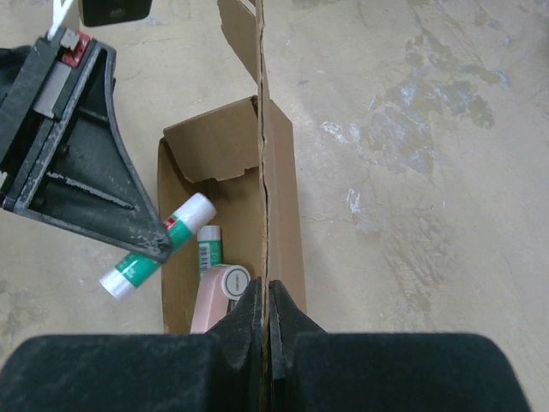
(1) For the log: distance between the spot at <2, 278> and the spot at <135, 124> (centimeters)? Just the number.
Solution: 19.0
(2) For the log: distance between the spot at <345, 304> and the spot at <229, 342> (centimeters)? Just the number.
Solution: 25.8
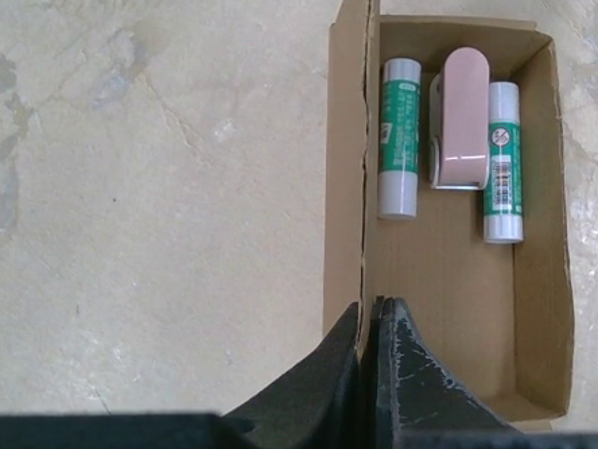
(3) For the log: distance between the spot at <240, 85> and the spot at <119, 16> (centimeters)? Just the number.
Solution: 7.5
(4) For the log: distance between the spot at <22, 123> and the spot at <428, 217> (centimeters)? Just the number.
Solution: 21.3
